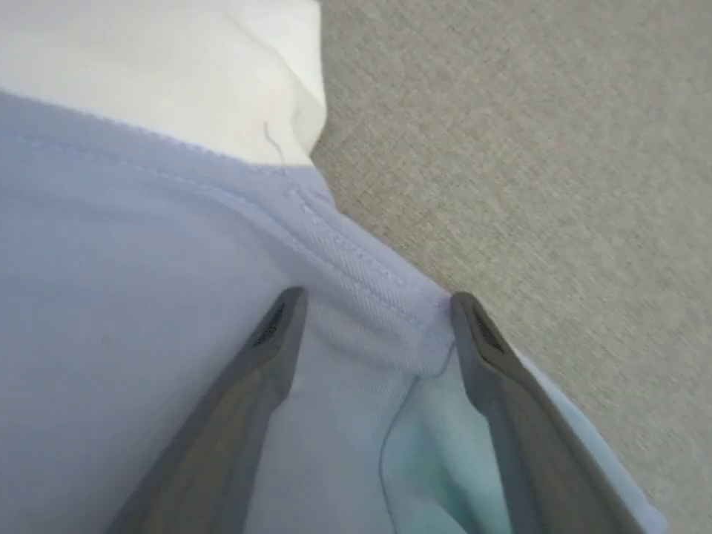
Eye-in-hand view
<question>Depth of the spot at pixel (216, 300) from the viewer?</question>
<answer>9.9 centimeters</answer>
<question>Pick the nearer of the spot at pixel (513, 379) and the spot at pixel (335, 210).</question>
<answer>The spot at pixel (513, 379)</answer>
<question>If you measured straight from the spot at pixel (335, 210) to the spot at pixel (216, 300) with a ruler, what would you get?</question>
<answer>4.0 centimeters</answer>
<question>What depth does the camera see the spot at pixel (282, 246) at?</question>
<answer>10.1 centimeters</answer>
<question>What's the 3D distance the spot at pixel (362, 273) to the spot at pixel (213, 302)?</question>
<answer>4.1 centimeters</answer>
